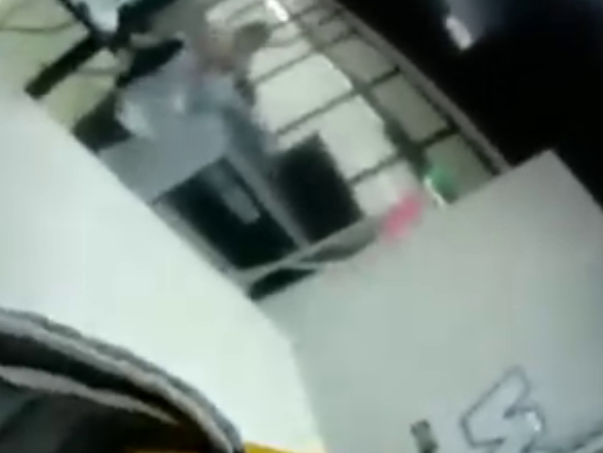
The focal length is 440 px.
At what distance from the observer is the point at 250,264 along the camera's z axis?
112.00 inches

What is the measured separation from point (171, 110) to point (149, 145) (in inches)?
9.11

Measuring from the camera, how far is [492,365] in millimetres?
2374

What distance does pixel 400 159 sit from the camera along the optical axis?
3912mm

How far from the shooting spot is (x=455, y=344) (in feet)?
8.191

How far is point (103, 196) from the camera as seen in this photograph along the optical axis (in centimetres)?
48.3

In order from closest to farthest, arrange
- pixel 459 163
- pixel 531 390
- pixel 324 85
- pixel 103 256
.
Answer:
pixel 103 256
pixel 531 390
pixel 459 163
pixel 324 85

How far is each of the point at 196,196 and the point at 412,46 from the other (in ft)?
9.700

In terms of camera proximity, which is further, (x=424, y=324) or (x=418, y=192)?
(x=418, y=192)

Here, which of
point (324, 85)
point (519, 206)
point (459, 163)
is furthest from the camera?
point (324, 85)

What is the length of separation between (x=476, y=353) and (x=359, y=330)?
2.521ft

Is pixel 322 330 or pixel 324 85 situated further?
pixel 324 85

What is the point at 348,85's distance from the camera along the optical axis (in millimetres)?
4476

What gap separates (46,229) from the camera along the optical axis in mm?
343

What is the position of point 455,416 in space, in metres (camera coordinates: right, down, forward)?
(0.962, 1.091, 2.310)

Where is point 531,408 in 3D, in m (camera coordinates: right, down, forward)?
(1.423, 1.027, 2.176)

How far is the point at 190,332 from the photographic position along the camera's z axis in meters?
0.534

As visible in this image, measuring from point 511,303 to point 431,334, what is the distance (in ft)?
1.815

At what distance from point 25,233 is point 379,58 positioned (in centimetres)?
470.2

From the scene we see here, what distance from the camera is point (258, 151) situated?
2.544 metres

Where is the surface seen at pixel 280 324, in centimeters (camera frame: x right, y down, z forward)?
(-12.8, 65.4, 288.1)

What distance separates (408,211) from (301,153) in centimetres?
163.0

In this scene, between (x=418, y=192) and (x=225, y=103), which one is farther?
(x=418, y=192)
